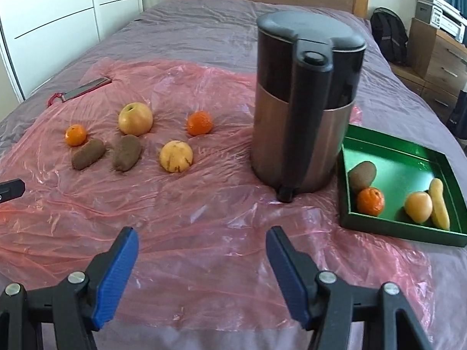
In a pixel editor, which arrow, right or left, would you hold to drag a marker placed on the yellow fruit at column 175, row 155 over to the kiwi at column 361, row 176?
right
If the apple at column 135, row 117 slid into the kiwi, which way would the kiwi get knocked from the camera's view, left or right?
right
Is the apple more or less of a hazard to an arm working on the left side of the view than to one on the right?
more
